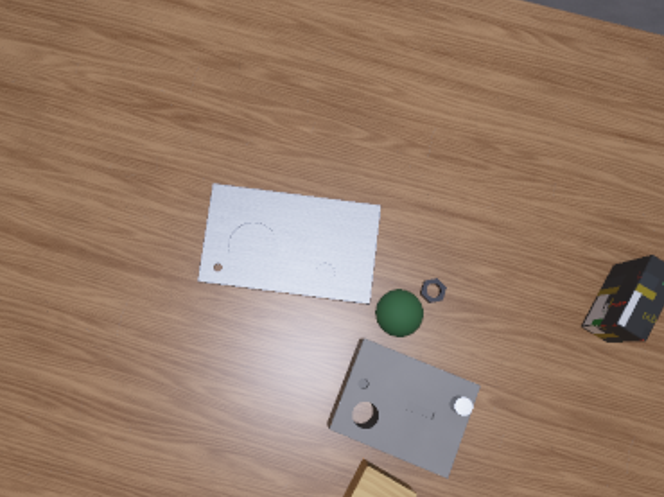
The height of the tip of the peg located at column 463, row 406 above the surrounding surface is 2.1 cm.
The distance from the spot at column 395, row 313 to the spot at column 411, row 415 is 8.1 cm.
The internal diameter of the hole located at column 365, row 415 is 2.1 cm.
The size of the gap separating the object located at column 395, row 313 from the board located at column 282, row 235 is 0.7 cm.
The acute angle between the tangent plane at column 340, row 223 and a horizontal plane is 0°.
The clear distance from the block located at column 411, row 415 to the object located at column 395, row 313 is 1.2 cm.
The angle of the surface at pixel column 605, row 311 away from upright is 0°.
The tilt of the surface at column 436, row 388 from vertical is 90°.
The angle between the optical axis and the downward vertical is 8°.
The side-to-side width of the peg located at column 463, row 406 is 1.3 cm.
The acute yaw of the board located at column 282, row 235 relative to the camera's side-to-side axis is 7°.
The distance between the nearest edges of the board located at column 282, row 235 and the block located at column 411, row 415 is 2.9 cm.
